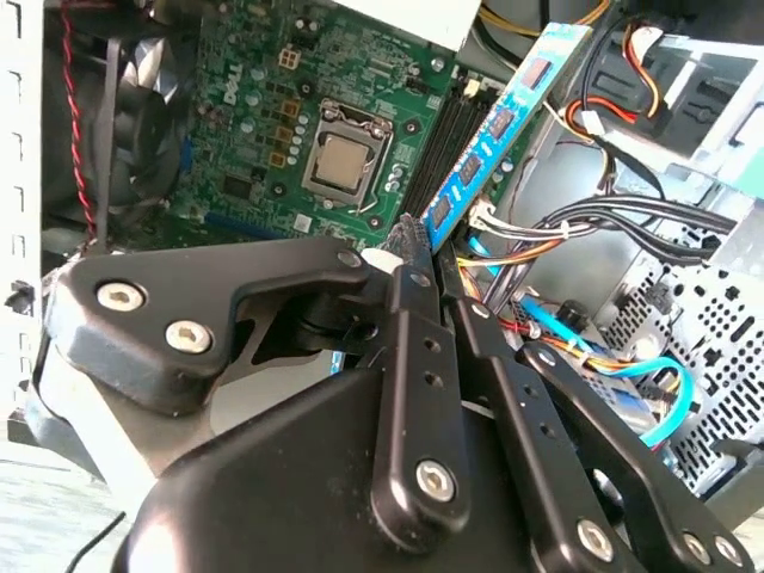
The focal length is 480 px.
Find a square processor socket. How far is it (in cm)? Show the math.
Pixel: (351, 142)
Endpoints: (332, 198), (360, 110)
Apparent span = sqrt((360 - 332)**2 + (198 - 110)**2) = 92 px
True span ~ 6.5 cm
Depth = focal length * true span / apparent span = 480 * 6.5 / 92 = 33.9 cm
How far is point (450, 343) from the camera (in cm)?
10.1
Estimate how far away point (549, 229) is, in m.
0.304
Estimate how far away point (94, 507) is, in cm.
186.2
